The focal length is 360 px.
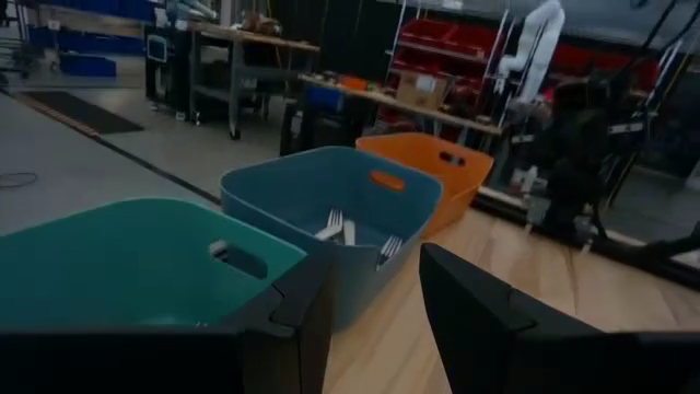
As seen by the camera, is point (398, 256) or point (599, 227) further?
point (599, 227)

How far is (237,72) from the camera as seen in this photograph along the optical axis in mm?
3544

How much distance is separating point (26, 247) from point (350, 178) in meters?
0.402

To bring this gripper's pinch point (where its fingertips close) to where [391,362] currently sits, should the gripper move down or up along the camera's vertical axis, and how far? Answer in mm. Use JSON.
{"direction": "down", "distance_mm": 136}

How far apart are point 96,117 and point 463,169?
386.7 cm

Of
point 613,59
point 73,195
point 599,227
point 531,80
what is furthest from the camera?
point 613,59

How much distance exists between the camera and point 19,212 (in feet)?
5.947

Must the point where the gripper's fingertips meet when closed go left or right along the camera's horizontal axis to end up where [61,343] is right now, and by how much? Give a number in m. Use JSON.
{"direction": "left", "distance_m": 0.038}

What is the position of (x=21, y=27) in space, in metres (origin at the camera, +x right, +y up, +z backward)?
(-4.163, 2.167, -4.422)

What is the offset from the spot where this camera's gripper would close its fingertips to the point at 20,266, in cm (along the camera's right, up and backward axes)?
(-22.4, -2.4, -11.6)

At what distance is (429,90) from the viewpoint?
9.149ft

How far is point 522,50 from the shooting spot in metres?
2.354

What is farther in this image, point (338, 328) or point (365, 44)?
point (365, 44)

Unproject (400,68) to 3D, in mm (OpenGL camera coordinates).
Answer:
(615, 1671, -4480)

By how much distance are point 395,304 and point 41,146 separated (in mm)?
3255

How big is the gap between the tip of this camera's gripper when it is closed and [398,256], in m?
0.299

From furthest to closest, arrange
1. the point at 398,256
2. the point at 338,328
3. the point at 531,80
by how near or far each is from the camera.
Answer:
the point at 531,80 > the point at 398,256 > the point at 338,328

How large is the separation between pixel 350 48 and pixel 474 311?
4909 mm

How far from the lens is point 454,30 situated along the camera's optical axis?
4118mm

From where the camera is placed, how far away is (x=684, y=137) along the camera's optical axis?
158.38 inches

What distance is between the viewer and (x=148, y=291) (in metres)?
0.306

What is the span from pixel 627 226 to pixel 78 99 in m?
5.700

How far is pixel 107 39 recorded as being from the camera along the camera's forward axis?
505.2 cm

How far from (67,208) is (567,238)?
7.758ft

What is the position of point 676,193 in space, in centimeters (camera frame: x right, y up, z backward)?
(410.8, 9.0, -443.6)

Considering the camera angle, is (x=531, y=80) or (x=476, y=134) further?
(x=476, y=134)

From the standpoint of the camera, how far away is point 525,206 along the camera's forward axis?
2.658ft
